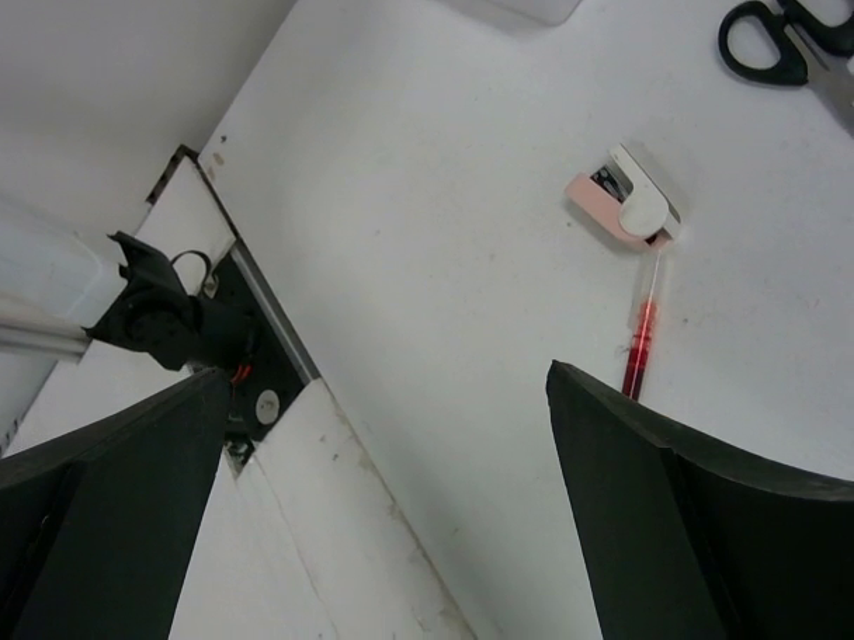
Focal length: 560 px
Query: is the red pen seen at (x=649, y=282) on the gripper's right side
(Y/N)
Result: Y
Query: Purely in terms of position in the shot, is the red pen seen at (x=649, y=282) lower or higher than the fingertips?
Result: In the shot, the red pen seen at (x=649, y=282) appears higher than the fingertips.
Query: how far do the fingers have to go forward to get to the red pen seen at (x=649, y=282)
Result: Looks like 12.8 centimetres.
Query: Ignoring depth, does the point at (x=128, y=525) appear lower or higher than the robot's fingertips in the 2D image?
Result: In the 2D image, the point at (x=128, y=525) appears lower than the robot's fingertips.
